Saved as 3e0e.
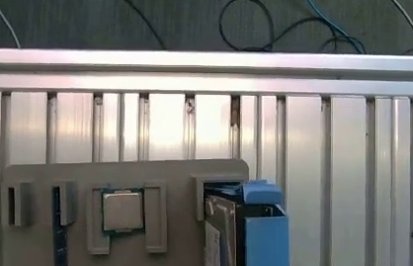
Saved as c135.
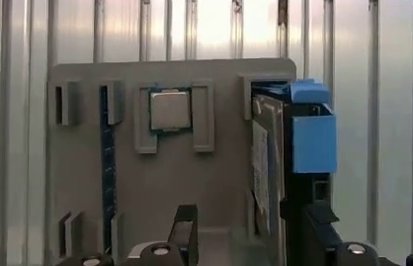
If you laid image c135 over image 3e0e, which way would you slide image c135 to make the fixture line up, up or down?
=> down
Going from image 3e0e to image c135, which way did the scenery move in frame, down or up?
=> up
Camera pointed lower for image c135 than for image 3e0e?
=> yes
